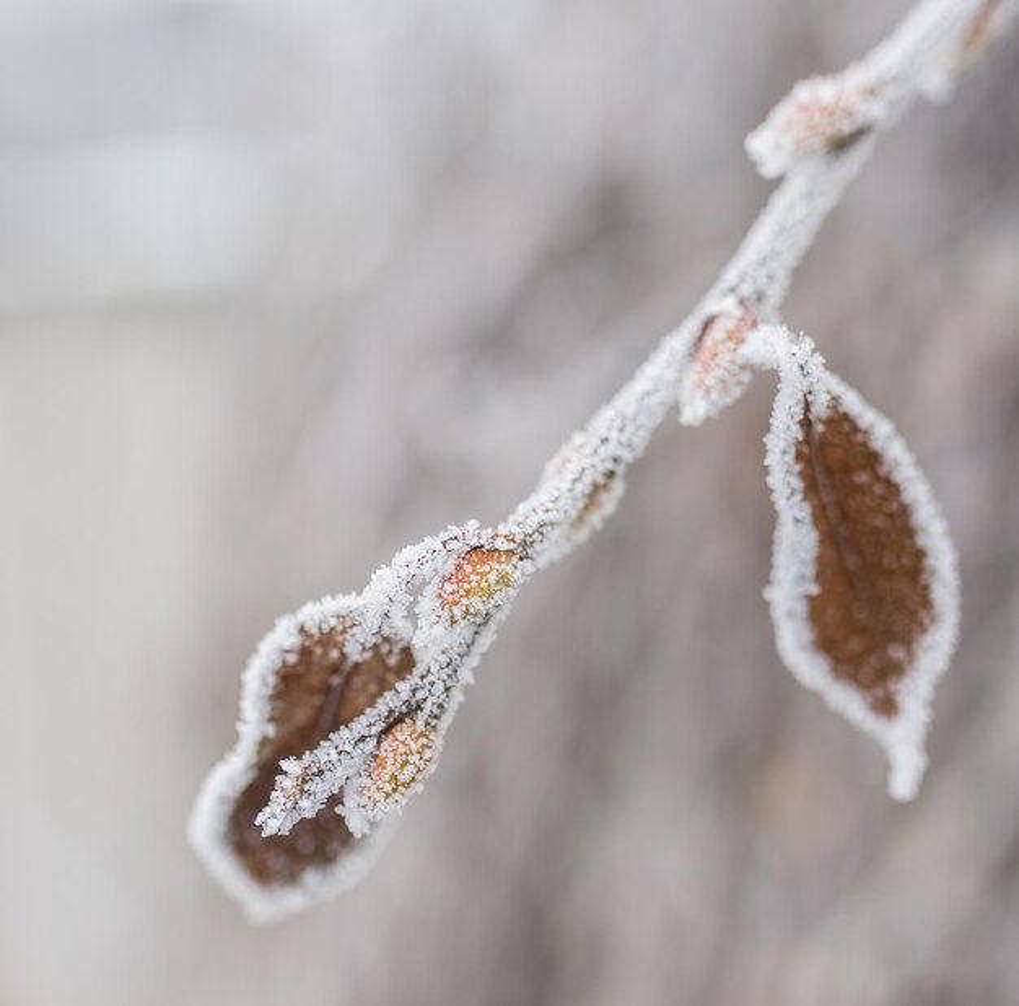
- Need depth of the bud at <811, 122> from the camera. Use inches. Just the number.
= 4.0
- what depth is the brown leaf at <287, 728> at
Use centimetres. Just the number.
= 9.4
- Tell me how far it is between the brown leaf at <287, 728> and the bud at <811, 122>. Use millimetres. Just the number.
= 42
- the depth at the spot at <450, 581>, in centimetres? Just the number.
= 8.4
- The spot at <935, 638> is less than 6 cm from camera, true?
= No.
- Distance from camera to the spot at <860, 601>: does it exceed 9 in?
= No.
